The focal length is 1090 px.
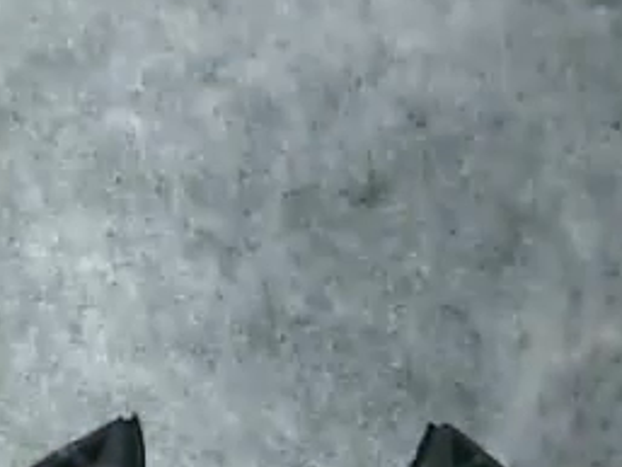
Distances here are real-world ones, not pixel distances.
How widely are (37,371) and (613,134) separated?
0.09 meters

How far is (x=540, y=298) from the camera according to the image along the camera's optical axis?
0.15 metres

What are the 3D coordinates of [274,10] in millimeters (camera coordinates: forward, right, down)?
(155, -5, -31)

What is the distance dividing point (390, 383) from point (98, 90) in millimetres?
59

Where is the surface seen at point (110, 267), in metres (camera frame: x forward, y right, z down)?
(0.155, -0.029, 0.005)

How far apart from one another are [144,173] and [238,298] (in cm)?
2.3

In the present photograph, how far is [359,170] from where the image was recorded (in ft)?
0.50

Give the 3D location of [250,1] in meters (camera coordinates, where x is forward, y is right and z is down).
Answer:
(0.155, -0.009, -0.033)

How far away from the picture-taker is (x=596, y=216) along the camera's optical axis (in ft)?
0.49

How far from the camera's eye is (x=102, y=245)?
15.5cm

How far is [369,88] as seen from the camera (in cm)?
15.3

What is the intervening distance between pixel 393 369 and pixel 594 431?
0.090 feet

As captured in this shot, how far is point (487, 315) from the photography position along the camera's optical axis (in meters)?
0.15

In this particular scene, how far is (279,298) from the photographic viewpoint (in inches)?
6.01

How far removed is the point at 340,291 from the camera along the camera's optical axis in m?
0.15

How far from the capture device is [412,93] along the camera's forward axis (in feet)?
0.50

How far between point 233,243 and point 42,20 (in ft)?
0.14

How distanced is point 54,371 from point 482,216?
0.06 metres
